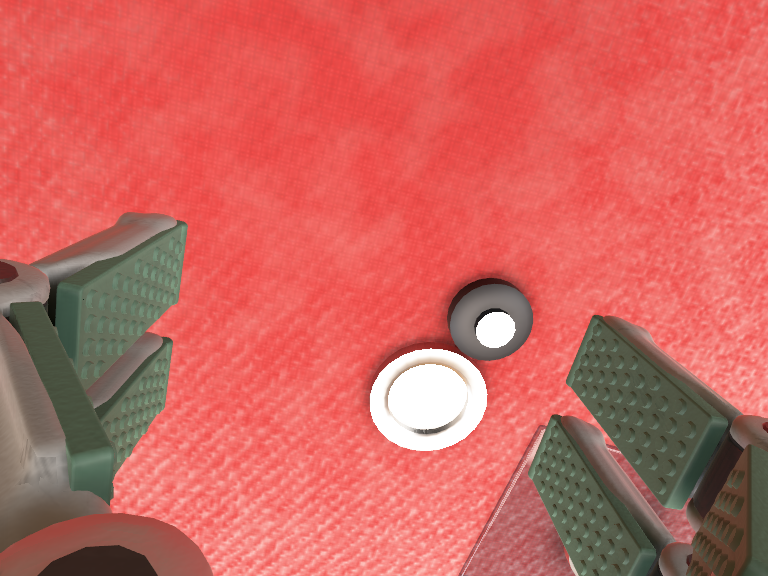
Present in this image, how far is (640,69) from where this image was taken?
1.253 ft

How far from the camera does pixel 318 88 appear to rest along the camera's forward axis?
0.375 metres

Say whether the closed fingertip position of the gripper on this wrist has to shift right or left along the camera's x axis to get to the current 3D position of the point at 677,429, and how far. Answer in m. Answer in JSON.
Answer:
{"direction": "right", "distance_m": 0.056}

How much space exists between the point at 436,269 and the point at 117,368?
13.20 inches

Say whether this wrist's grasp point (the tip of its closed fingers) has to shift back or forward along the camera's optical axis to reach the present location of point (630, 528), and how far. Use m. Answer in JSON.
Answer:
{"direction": "back", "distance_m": 0.024}

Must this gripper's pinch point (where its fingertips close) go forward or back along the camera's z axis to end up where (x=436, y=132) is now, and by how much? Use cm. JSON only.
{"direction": "forward", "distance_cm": 26.3}

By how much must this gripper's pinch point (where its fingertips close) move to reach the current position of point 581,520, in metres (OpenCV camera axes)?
(0.047, 0.032, -0.010)

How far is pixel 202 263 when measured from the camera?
416 millimetres

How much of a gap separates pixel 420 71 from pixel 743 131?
0.256 metres

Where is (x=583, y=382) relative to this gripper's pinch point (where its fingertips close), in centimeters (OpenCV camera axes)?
(5.1, 0.3, 0.1)

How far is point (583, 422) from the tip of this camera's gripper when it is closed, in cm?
5.8

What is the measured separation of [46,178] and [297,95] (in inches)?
7.82

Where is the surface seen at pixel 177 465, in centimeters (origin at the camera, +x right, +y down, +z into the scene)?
(-19.2, 16.5, 48.1)

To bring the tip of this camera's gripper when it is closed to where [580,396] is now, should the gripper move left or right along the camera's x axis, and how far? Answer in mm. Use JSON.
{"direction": "right", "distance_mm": 51}

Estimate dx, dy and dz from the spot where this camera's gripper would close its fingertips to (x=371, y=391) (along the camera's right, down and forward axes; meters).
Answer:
(-0.009, 0.069, 0.322)

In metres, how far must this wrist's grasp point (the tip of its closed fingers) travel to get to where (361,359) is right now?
0.329

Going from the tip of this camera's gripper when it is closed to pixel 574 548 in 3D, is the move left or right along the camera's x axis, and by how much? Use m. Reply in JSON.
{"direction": "right", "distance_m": 0.045}

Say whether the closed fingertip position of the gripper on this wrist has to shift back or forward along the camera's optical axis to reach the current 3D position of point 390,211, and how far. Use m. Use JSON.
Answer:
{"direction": "forward", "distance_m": 0.282}

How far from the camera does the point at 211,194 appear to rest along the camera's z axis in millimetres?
398

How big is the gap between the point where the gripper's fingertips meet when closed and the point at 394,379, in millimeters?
327
